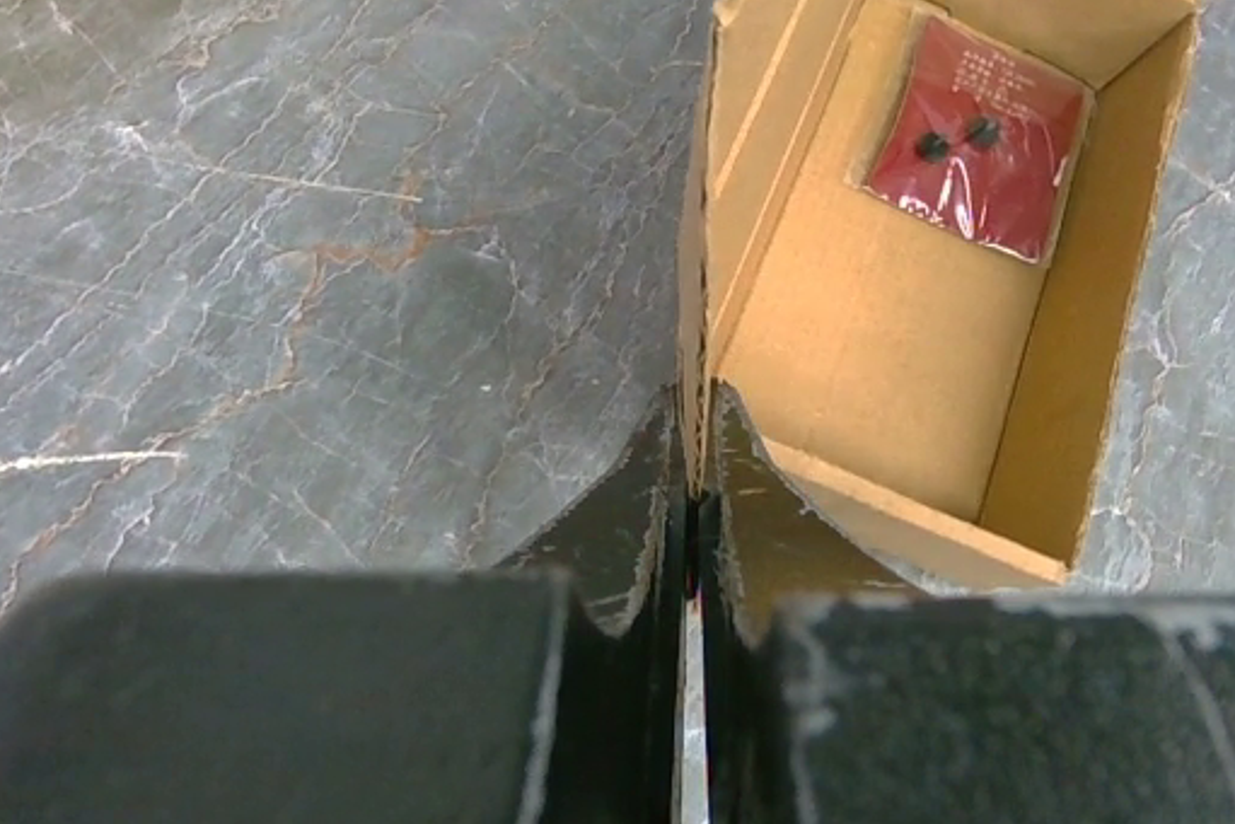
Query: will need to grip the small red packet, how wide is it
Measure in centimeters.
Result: I'd estimate 5.8 cm.
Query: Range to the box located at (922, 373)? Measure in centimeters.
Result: Approximately 27.8 cm.
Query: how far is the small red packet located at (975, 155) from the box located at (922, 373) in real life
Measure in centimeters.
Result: They're about 7.3 cm apart.
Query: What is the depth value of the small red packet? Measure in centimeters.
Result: I'd estimate 29.8 cm.
